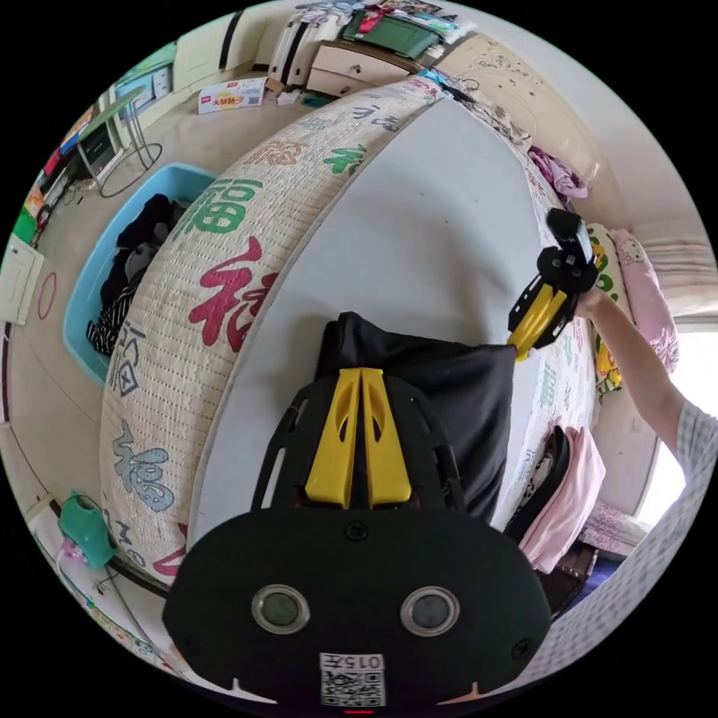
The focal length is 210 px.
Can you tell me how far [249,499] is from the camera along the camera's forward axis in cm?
16.3

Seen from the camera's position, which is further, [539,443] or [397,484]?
[539,443]

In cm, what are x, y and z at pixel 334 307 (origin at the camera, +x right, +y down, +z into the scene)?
(-2.6, -5.8, 20.2)

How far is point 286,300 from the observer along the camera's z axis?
7.31 inches

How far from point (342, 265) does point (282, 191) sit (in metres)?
0.142

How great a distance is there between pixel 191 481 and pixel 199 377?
111 millimetres

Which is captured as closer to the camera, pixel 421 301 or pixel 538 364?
pixel 421 301

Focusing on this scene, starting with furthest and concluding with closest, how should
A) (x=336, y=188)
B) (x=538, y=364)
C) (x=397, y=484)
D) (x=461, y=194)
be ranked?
(x=538, y=364), (x=461, y=194), (x=336, y=188), (x=397, y=484)

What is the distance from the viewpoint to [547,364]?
0.409 metres

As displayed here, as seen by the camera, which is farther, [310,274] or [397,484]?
[310,274]

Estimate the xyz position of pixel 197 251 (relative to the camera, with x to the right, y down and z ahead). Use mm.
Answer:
(-176, -122, 164)

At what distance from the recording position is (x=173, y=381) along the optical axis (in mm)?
156

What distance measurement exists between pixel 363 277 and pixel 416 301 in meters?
0.070

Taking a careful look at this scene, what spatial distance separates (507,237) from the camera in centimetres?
34.0

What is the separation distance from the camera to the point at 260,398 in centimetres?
17.6

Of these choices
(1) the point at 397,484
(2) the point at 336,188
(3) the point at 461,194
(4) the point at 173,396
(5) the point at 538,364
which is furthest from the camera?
(5) the point at 538,364

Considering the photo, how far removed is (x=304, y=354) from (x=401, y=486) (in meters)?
0.153

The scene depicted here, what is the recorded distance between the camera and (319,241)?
0.649ft

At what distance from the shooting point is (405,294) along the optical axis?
0.233 meters

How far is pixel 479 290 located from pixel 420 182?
0.667 ft

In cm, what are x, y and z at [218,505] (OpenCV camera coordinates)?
(-14.3, 13.9, 15.2)

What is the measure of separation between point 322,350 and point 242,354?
0.077 metres

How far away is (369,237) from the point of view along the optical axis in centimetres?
21.8
